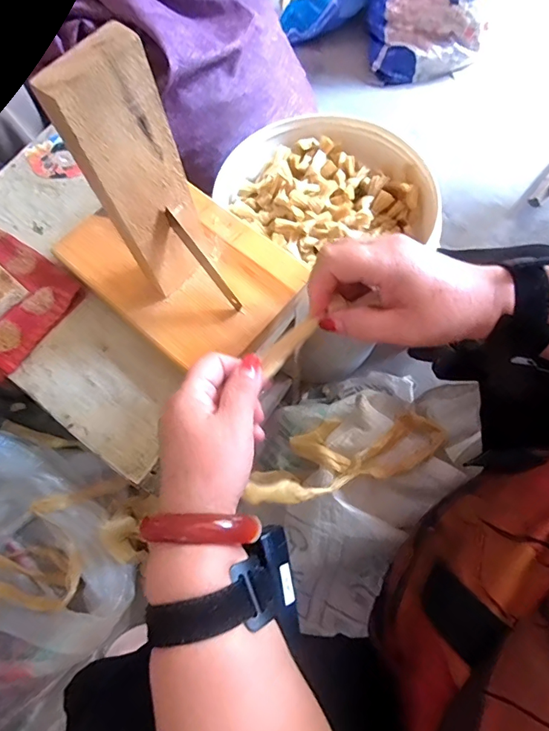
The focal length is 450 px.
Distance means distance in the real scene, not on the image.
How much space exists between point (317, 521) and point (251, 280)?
0.979ft

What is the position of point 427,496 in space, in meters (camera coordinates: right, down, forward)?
(0.184, 0.157, 0.541)

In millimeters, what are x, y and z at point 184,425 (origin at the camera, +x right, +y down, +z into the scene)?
(-54, 35, 269)

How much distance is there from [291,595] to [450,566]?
0.109 meters

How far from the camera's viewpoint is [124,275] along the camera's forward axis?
0.406 meters

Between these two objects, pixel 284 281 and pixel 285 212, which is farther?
pixel 285 212

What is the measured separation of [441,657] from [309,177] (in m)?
0.559

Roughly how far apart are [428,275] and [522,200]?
2.826ft

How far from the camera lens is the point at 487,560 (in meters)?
0.285

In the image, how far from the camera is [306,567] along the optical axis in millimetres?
537

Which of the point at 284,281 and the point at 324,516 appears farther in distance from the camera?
the point at 324,516

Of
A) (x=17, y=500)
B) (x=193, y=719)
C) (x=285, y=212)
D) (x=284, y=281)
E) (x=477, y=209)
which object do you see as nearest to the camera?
(x=193, y=719)

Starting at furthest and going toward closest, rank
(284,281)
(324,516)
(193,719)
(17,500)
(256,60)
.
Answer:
(17,500) > (256,60) > (324,516) > (284,281) > (193,719)

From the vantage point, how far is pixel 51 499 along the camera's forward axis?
2.454 feet

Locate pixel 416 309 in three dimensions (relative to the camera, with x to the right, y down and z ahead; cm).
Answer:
(8.9, -3.5, 28.2)

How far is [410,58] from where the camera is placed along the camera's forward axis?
1093 millimetres

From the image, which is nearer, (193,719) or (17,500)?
(193,719)

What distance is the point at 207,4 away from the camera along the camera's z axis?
687mm

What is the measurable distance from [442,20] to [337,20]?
262mm

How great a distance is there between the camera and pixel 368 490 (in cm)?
55.6

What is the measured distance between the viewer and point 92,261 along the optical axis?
0.414m

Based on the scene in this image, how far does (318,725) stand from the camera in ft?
0.847

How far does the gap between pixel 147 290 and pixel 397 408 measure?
1.342 feet
